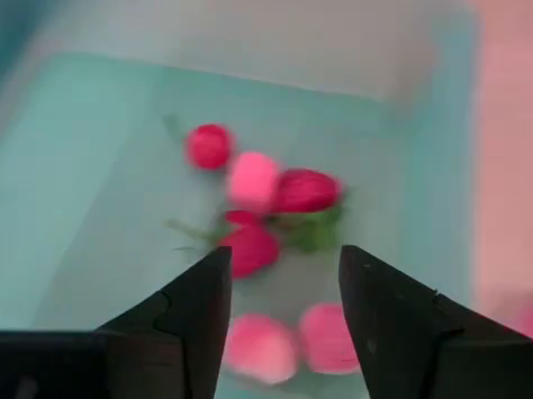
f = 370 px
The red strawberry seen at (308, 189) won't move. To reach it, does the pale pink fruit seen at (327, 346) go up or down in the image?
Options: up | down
up
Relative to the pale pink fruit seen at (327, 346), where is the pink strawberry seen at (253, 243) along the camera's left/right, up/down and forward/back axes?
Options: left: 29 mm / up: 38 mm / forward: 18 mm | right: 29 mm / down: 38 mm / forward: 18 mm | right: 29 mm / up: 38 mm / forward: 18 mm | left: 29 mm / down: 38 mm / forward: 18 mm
left: 29 mm / up: 38 mm / forward: 18 mm
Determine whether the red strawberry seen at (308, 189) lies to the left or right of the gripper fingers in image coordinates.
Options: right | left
right
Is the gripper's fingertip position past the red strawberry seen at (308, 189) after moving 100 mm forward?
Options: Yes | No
Yes
